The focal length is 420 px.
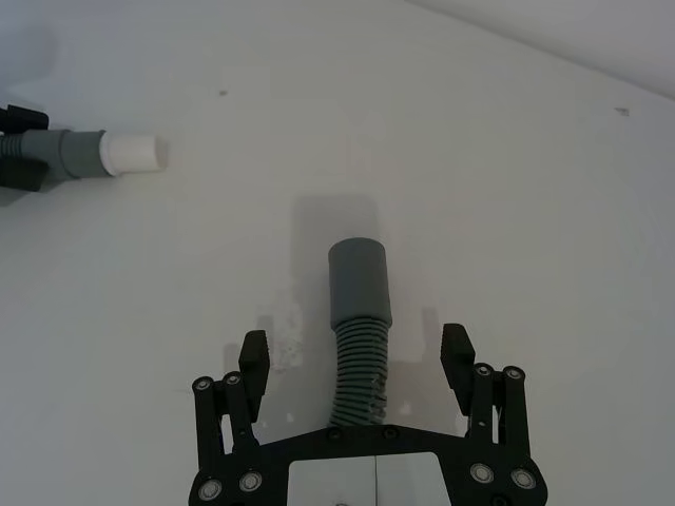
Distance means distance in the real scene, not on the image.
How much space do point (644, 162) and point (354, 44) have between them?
0.653 feet

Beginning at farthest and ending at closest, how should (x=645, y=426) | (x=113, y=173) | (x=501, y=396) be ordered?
1. (x=113, y=173)
2. (x=645, y=426)
3. (x=501, y=396)

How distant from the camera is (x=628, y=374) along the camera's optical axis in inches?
7.83

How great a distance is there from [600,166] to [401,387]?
18.1 centimetres

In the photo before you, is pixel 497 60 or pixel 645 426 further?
pixel 497 60

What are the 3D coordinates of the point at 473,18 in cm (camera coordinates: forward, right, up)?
(31.6, 10.3, 18.1)

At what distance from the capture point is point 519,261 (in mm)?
219

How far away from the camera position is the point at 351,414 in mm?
152

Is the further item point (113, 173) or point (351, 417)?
point (113, 173)

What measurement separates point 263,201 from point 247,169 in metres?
0.024

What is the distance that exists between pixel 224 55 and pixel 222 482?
25.9 centimetres

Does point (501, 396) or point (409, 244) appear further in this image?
point (409, 244)

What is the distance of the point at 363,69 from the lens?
0.273 m

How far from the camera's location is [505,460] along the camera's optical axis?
0.104 m

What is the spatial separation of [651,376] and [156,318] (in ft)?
0.792

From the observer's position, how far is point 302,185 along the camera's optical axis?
0.233 m

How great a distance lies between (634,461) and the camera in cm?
18.4

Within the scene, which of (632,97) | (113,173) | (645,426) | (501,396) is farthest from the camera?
(632,97)

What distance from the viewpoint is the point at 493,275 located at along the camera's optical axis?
0.706ft

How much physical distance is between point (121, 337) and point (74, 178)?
3.72 inches

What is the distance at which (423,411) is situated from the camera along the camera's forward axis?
7.39 inches

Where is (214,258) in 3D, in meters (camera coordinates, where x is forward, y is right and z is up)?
(0.212, -0.064, -0.003)

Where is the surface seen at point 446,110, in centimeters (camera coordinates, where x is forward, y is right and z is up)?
(26.1, 6.8, 9.0)
